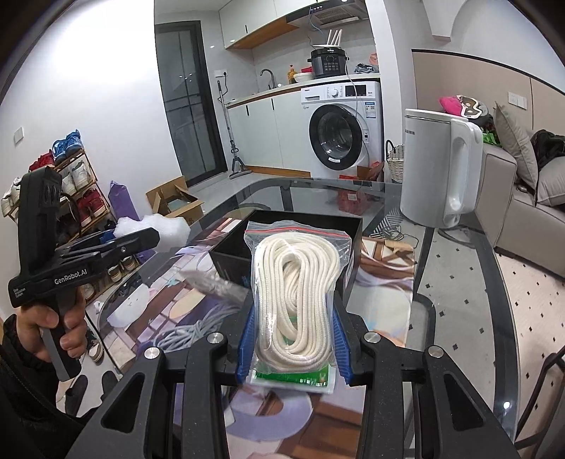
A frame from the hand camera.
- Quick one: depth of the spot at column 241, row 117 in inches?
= 79.9
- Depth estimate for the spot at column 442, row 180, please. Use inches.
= 12.3
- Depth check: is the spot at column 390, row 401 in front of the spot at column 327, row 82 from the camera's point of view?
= Yes
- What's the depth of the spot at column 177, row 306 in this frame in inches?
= 11.6
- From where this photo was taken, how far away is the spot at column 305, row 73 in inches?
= 52.0
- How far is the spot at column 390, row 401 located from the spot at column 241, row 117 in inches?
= 99.3
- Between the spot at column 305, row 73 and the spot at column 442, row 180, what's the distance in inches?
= 63.3
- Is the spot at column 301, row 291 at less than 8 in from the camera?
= Yes
